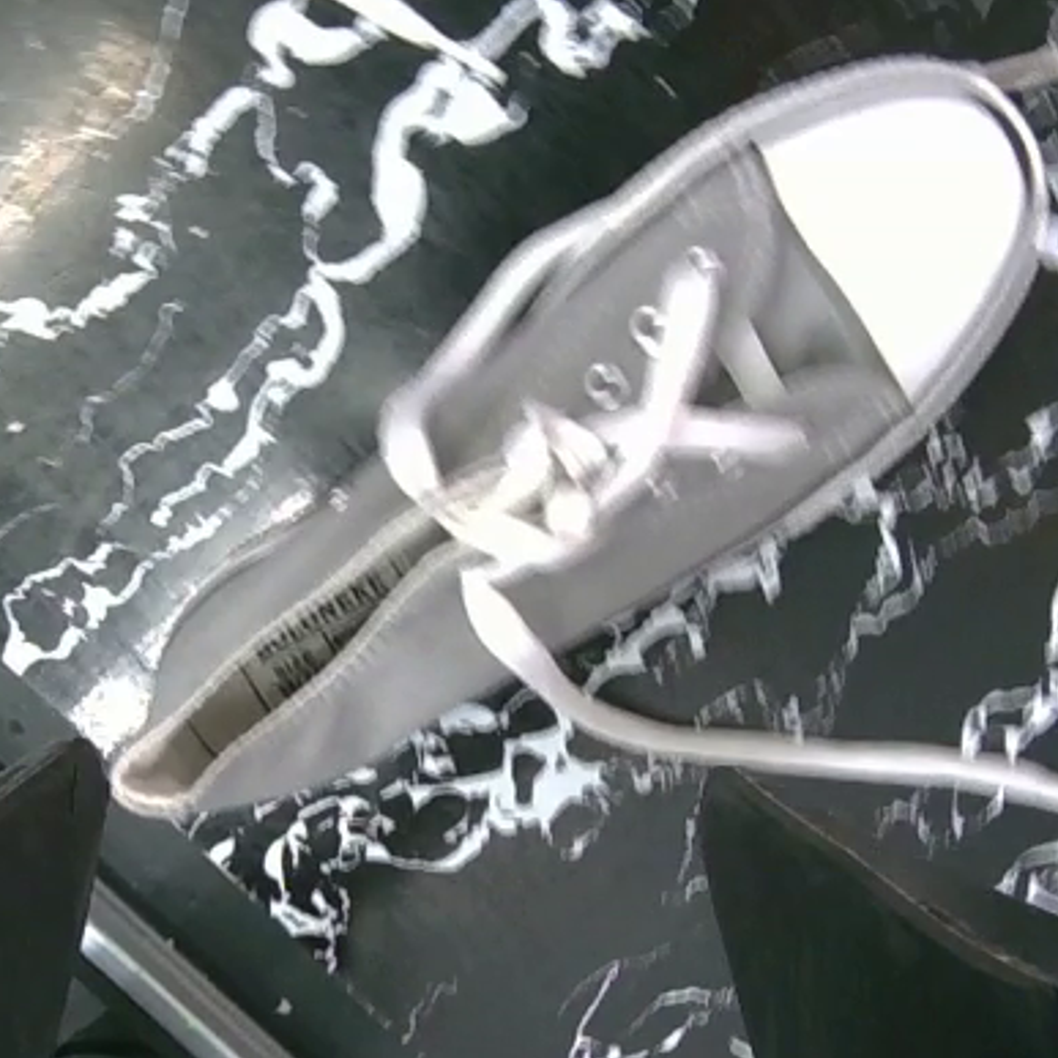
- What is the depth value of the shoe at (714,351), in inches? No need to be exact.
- Its depth is about 9 in.
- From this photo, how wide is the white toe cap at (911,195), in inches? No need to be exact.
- Roughly 2 in.
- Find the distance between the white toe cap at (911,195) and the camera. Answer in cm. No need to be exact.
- Approximately 23 cm.
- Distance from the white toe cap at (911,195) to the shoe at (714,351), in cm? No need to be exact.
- About 6 cm apart.
